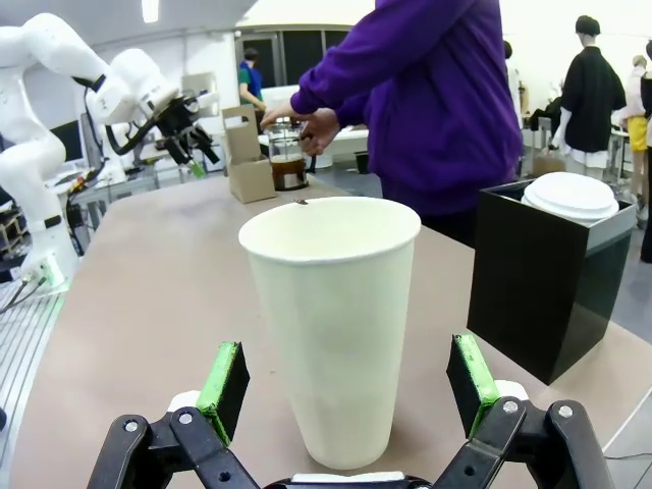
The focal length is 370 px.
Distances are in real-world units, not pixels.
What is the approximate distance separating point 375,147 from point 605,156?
90.58 inches

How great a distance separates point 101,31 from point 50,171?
5.112m

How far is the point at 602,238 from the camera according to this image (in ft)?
0.724

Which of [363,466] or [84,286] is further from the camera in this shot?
[84,286]

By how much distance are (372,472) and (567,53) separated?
5768mm

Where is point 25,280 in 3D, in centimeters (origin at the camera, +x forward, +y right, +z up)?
(72.9, -77.2, -7.3)

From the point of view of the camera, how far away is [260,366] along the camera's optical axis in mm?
330

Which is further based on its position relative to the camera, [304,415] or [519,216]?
[519,216]

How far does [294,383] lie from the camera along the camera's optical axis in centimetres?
18.8

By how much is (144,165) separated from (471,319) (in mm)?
2803

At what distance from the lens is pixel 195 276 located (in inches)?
20.19

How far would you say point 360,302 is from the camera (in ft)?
0.503

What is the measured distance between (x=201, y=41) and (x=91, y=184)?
4.724m

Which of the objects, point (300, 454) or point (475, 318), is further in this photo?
point (475, 318)

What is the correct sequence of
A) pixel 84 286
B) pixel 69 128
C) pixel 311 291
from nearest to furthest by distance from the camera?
pixel 311 291, pixel 84 286, pixel 69 128

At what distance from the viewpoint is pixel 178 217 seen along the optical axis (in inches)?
31.55

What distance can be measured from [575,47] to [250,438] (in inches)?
226.58

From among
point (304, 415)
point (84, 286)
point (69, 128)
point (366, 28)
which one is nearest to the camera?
point (304, 415)

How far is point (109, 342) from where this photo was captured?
14.63 inches

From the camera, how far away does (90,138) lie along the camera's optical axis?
245.7 cm

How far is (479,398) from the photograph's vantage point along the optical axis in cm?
9.6

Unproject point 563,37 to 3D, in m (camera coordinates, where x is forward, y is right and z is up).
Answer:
(3.810, 3.343, 3.025)

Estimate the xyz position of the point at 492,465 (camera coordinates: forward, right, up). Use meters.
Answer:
(0.069, 0.038, -0.049)
